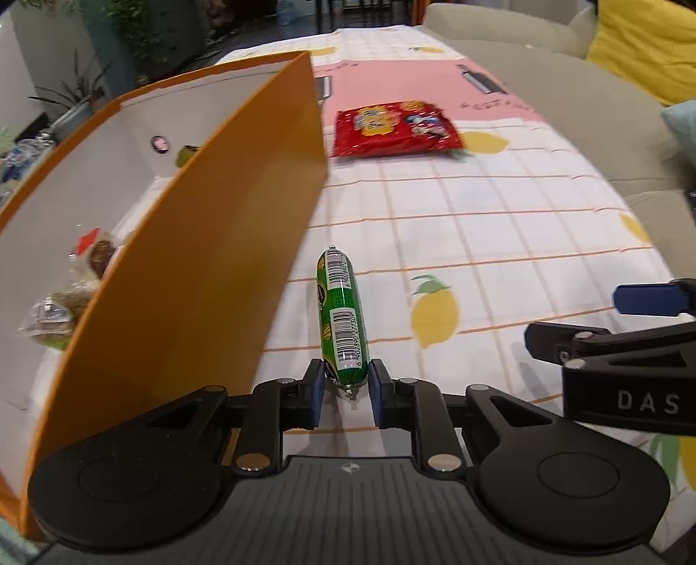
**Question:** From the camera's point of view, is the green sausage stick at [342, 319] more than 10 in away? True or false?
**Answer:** false

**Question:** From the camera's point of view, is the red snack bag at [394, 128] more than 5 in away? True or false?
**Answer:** true

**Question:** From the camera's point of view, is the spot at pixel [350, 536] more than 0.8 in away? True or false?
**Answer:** true

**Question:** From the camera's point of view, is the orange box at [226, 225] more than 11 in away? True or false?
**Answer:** false

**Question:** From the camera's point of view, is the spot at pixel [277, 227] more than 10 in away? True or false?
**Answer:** false

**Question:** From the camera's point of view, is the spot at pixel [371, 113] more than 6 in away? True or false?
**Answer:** true

